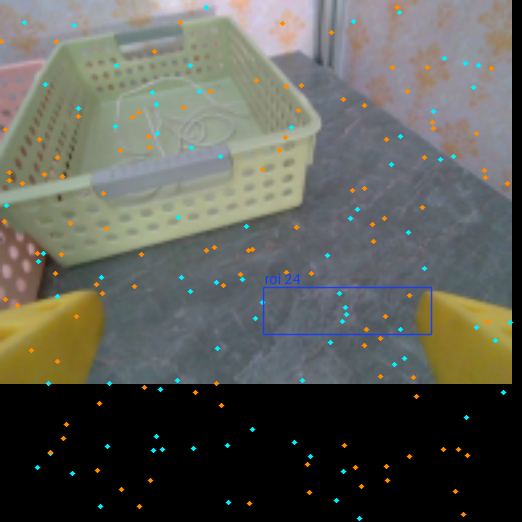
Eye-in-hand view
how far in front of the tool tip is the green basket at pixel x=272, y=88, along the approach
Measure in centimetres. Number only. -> 21.9
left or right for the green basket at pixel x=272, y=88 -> right
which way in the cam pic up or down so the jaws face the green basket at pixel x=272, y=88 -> up
